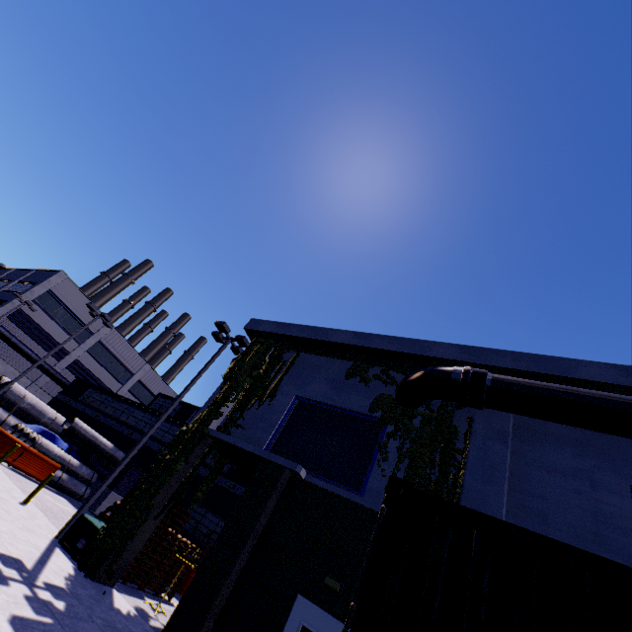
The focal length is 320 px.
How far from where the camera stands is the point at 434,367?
1005 centimetres

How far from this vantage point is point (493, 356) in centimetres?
1022

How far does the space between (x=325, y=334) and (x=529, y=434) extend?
25.3ft

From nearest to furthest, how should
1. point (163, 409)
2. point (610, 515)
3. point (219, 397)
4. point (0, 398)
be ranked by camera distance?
1. point (610, 515)
2. point (219, 397)
3. point (0, 398)
4. point (163, 409)

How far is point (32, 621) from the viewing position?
558 centimetres

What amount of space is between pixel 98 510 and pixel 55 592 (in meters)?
19.3

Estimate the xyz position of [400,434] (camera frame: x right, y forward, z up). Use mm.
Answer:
(2772, 10375, -3874)

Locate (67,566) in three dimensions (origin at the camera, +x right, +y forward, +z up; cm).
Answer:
(-715, 910, -721)

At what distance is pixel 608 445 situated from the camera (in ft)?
27.7

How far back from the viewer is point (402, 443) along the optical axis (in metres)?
10.0

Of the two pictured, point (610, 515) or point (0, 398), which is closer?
point (610, 515)

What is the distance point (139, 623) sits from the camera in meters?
8.52

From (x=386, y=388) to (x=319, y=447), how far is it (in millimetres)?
3261

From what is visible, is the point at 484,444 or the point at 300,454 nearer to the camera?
the point at 484,444

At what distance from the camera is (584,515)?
7520 millimetres

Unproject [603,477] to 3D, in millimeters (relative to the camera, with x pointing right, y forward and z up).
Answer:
(7252, 7961, -4068)

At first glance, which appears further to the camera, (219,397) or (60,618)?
(219,397)

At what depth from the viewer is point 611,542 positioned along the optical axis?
23.1 ft

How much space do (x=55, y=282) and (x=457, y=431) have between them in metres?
43.3

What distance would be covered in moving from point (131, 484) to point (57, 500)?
20.5 ft

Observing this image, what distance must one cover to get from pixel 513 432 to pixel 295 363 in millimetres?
8458

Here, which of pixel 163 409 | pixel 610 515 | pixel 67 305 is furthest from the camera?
pixel 67 305

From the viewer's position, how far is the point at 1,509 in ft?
33.2
